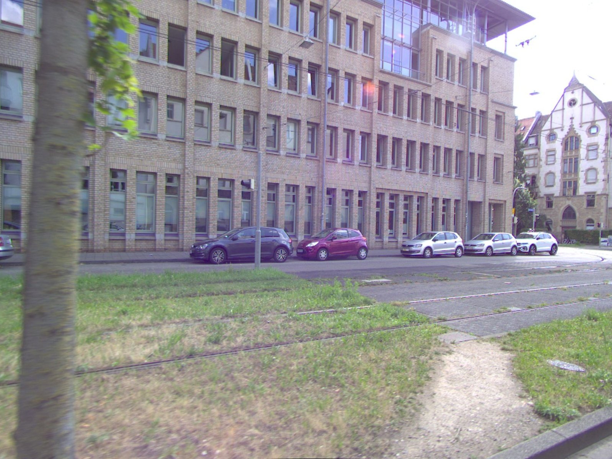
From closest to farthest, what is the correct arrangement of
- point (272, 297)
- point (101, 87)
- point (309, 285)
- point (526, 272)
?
point (101, 87)
point (272, 297)
point (309, 285)
point (526, 272)

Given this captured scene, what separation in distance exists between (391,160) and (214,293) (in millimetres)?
24189

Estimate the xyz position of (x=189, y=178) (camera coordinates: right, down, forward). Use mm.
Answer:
(-5577, -2357, 18277)

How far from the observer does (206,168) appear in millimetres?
18765

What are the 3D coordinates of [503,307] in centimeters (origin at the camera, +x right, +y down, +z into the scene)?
(373, 141, 702)

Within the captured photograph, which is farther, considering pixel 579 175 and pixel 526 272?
pixel 579 175

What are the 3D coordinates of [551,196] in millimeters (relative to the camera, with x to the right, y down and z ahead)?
(40069, -5203, 60413)

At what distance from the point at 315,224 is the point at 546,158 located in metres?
56.7

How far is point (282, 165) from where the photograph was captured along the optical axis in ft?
68.2

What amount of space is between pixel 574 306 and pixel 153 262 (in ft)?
40.7

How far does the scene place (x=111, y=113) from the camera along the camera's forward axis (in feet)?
6.12

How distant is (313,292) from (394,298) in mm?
1669

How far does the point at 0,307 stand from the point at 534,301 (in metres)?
9.54

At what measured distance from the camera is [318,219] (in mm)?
21895

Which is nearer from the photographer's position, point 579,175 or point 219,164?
point 219,164

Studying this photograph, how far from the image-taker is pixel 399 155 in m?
24.9

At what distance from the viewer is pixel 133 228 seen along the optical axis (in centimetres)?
1765

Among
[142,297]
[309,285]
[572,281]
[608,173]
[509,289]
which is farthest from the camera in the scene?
[608,173]

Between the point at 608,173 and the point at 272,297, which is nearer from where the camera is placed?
the point at 272,297

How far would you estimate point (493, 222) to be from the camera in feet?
101

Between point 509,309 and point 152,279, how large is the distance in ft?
25.0

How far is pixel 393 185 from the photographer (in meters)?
24.7

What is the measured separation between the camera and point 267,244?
1541 cm
